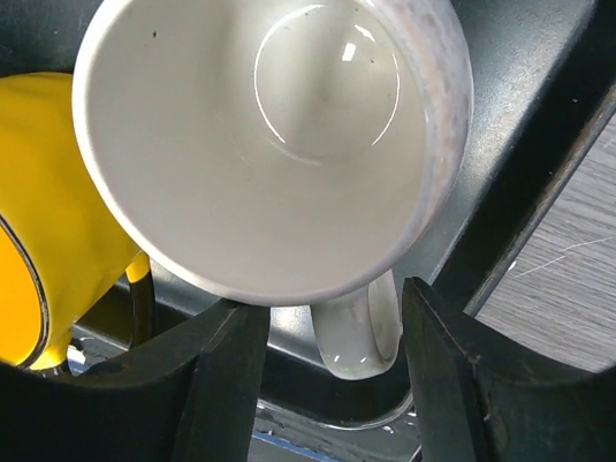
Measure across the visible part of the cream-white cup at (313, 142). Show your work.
True size: about 8.0 cm
Edges: (78, 63), (449, 188)
Apparent size = sqrt((449 - 78)^2 + (188 - 63)^2) = 391 px
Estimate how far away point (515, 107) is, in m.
0.161
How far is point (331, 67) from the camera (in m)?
0.158
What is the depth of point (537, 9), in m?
0.146
